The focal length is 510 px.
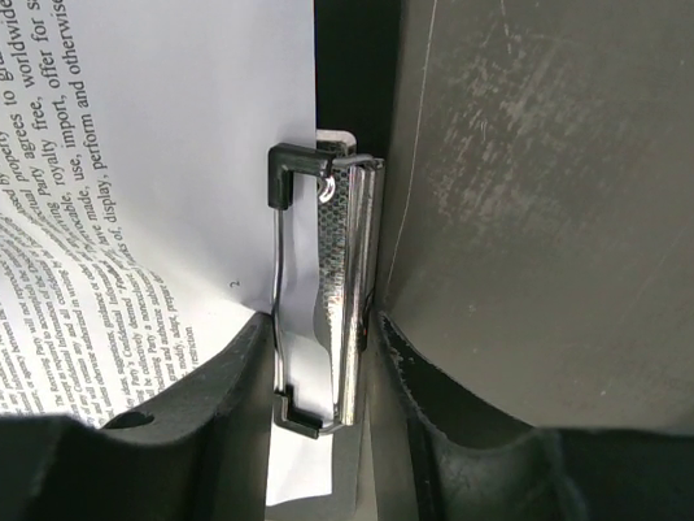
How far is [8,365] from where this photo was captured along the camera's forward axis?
0.547 feet

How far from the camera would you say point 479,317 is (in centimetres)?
15.0

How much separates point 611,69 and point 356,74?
0.185ft

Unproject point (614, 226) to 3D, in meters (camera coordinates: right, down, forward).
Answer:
(0.069, -0.009, 0.132)

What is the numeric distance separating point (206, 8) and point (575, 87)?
0.272 ft

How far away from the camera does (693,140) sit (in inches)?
4.70

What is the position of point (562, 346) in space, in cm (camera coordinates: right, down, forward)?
(6.5, 2.6, 15.4)

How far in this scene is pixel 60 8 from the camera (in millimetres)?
105

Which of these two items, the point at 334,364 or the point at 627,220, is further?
the point at 627,220

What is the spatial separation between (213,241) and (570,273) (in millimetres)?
97

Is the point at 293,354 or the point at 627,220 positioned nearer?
the point at 293,354

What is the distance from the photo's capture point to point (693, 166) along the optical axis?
123mm

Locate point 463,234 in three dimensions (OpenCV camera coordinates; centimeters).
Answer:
(3.1, -0.7, 13.6)

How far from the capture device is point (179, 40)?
0.357 ft

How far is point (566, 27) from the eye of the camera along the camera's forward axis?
0.11 metres

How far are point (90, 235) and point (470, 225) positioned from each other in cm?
10.2

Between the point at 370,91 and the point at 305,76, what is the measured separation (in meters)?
0.01

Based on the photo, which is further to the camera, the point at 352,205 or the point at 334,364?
the point at 352,205

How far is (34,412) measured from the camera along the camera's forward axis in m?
0.18

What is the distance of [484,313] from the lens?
0.15m

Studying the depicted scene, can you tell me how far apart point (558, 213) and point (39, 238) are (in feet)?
0.46
